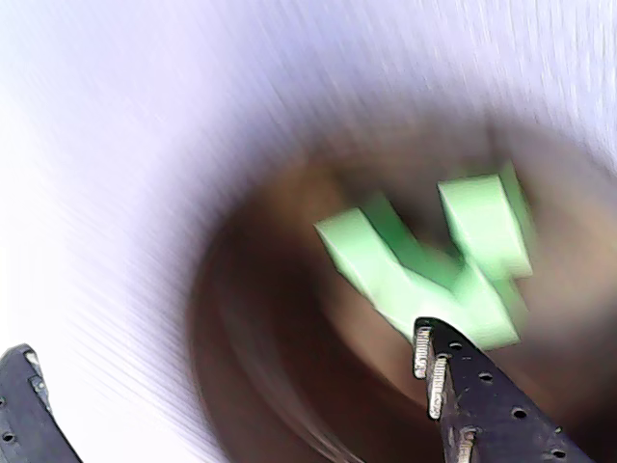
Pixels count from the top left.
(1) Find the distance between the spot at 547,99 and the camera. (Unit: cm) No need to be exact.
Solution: 21 centimetres, roughly.
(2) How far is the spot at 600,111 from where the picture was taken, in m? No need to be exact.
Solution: Somewhere near 0.19 metres.
